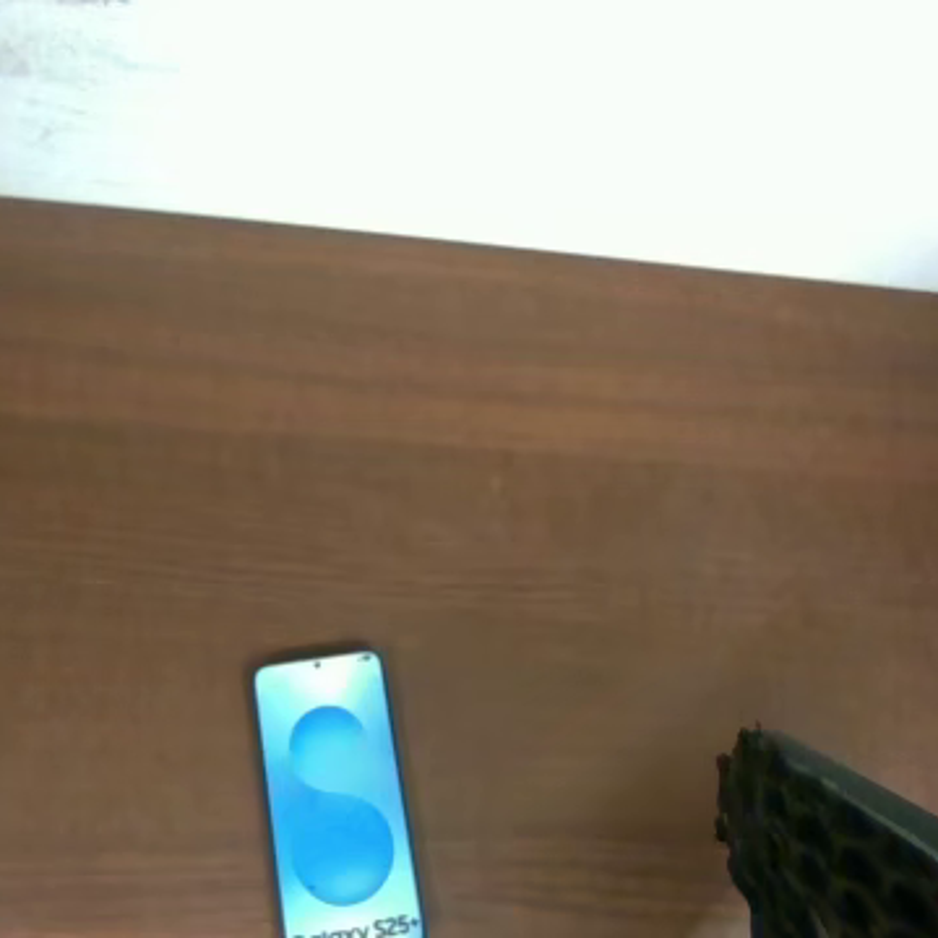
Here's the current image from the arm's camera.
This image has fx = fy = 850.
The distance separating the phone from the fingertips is 39.5 centimetres.
